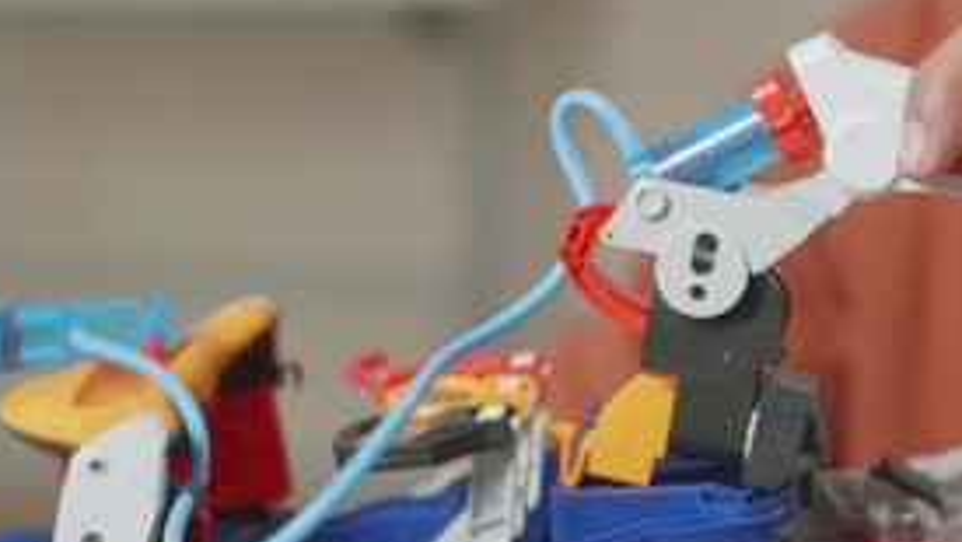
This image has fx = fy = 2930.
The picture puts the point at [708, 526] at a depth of 65 cm.
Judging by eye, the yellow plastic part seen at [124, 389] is 68 cm from the camera.
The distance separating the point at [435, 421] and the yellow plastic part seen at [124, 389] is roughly 8 cm.
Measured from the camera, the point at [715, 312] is 64 cm away.
